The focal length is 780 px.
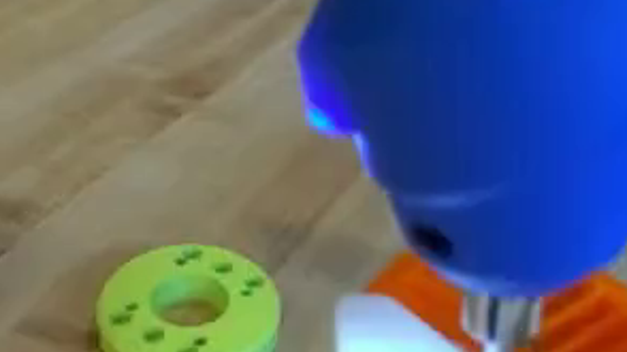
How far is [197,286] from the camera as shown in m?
0.390

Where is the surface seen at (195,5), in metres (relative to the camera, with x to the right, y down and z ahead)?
(-0.111, -0.159, 0.731)

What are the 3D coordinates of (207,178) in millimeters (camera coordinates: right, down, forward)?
(-69, 2, 503)

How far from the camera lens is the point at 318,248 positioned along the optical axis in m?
0.454

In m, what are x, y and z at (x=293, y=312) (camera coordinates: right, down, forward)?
(-0.011, 0.072, 0.408)

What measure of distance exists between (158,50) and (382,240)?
0.941 feet

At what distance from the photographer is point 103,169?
49.9 cm

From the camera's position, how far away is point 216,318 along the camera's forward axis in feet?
1.196

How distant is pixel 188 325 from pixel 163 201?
0.381 feet

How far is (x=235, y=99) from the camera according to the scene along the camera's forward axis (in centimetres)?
59.2

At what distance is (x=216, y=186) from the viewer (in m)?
0.495

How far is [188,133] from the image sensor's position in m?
0.545

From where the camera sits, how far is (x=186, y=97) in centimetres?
58.8

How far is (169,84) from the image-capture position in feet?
1.973
